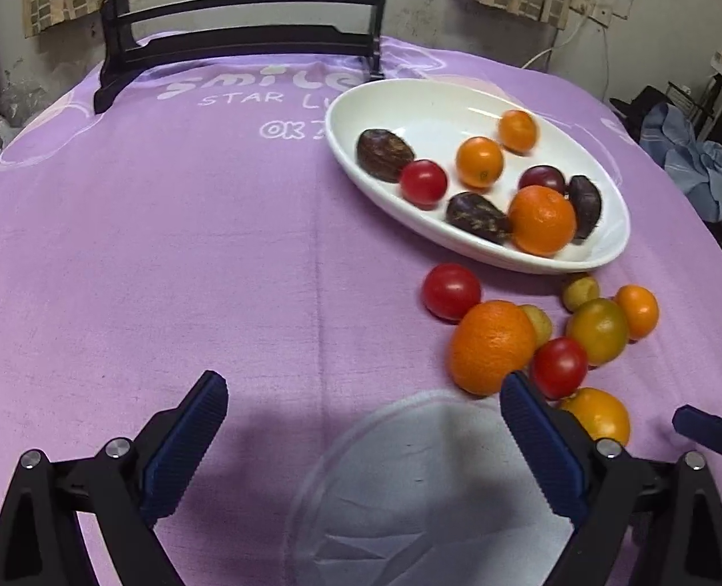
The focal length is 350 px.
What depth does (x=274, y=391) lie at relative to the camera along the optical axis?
148 mm

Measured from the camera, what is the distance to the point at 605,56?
79.8cm

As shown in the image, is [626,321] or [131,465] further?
[626,321]

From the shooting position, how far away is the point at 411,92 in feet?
0.989

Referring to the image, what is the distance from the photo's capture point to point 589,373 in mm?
170

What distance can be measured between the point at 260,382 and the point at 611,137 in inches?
20.29

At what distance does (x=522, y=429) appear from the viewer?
0.094 m

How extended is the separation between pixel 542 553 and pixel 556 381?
85 mm

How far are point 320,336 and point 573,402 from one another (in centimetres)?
12.4

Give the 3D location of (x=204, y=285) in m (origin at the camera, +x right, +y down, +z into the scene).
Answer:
(-0.083, -0.003, 0.174)

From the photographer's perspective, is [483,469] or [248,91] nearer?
[483,469]

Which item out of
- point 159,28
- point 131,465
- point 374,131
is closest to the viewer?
point 131,465

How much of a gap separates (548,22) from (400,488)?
1064mm

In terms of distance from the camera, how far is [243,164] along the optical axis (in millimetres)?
238

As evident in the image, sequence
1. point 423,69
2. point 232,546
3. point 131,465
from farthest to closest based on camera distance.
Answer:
point 423,69
point 232,546
point 131,465

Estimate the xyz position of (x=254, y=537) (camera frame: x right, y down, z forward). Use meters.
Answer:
(-0.042, 0.097, 0.110)

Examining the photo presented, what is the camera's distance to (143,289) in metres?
0.167

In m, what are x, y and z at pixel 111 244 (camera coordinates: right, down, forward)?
(-0.158, -0.029, 0.181)

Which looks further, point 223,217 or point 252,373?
point 223,217

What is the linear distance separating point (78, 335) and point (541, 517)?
0.249m

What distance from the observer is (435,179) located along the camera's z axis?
20.5 centimetres

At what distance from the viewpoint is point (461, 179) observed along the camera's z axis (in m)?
0.249

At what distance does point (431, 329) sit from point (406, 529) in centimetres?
9.8
